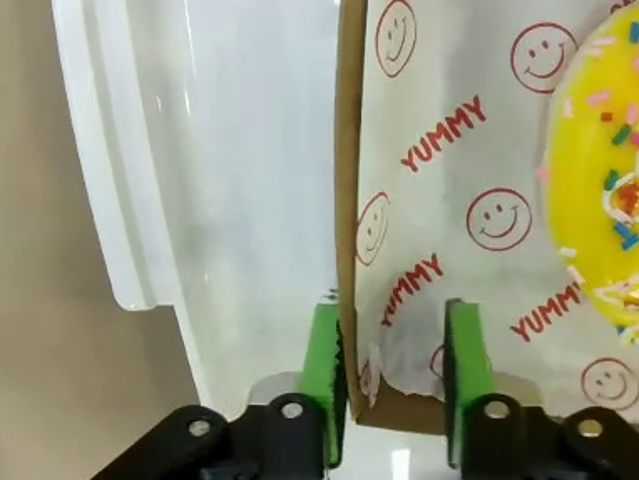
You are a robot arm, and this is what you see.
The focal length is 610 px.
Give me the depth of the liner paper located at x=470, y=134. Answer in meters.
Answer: The camera is 0.148 m from the liner paper located at x=470, y=134.
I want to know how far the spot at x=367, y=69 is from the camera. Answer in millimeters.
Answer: About 129 mm from the camera.
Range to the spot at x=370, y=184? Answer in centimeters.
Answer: Roughly 14.5 cm.
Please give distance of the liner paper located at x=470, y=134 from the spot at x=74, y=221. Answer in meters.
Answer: Roughly 0.124 m.
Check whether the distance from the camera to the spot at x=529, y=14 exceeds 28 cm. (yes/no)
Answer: no
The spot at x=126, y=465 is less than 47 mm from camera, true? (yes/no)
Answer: no
